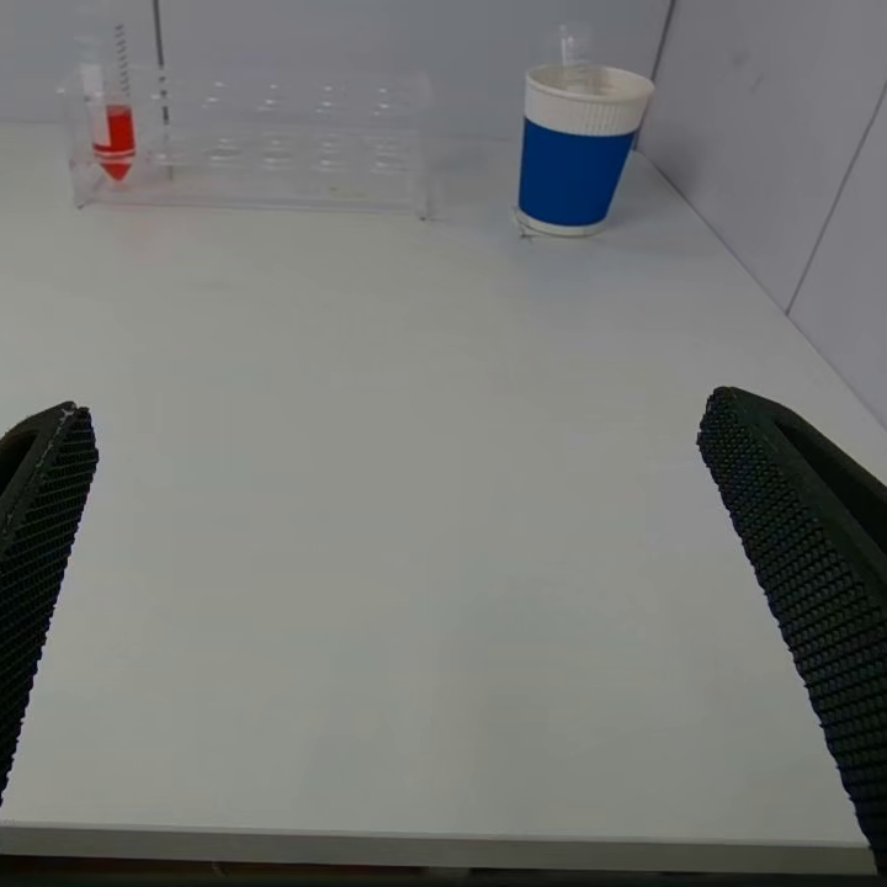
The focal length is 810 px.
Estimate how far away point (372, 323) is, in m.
0.430
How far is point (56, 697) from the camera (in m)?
0.246
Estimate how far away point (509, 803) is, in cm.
22.4
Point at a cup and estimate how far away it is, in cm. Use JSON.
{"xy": [584, 96], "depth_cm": 46.3}
